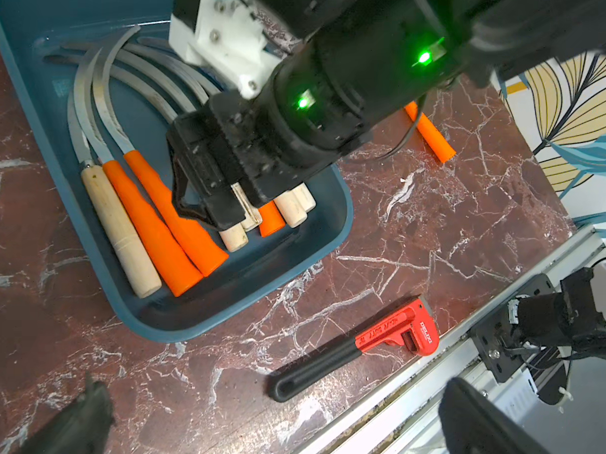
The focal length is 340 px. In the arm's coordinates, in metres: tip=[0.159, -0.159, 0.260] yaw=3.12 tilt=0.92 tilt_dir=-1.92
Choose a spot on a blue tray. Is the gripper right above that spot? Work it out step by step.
Blue tray: at (89, 8)
Where the gripper would land: (168, 363)
Error right in the image ≈ -0.126 m
Error up in the image ≈ 0.332 m
Image right, in the arm's axes = (cos(yaw), sin(yaw)) = (cos(3.12), sin(3.12)) = (-1.000, 0.022)
Image up, in the arm's axes = (-sin(yaw), cos(yaw)) = (-0.022, -1.000)
Move = error right * image right + error up * image up = -0.126 * (-1.000, 0.022) + 0.332 * (-0.022, -1.000) = (0.119, -0.335) m
New position = tip + move = (0.159, -0.159) + (0.119, -0.335) = (0.278, -0.494) m
Length of the move = sqrt(0.119^2 + (-0.335)^2) = 0.356 m
Lined up (within 0.02 m)? 0.356 >= 0.02, so no
